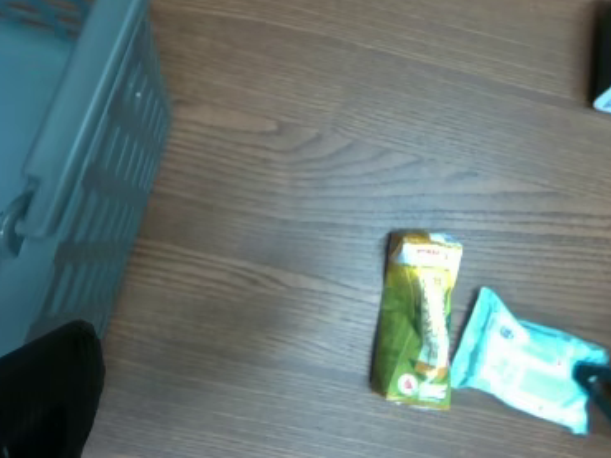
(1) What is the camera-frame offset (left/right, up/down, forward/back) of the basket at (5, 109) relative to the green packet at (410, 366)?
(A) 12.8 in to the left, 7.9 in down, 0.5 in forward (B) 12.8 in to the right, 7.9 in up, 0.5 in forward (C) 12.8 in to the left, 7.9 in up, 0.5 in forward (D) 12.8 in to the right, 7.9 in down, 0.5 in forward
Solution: (C)
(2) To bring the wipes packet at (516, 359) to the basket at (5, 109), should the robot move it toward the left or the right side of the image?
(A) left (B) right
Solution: (A)
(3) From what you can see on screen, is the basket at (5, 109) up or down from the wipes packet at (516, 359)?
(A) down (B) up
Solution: (B)
